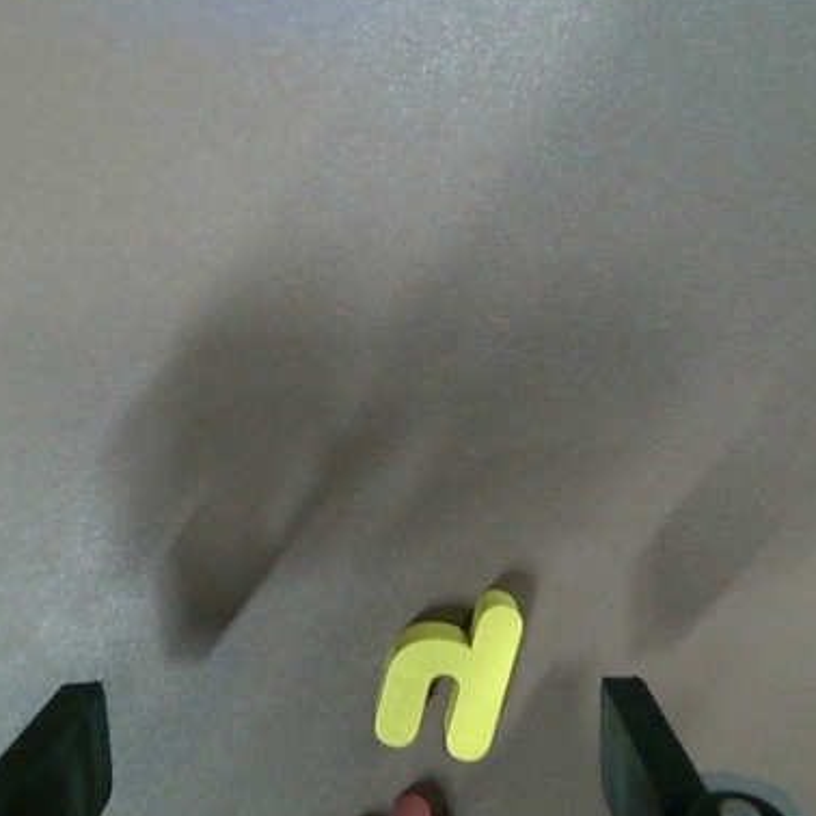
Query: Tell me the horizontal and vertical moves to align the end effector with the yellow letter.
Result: 0.015m right and 0.010m up.
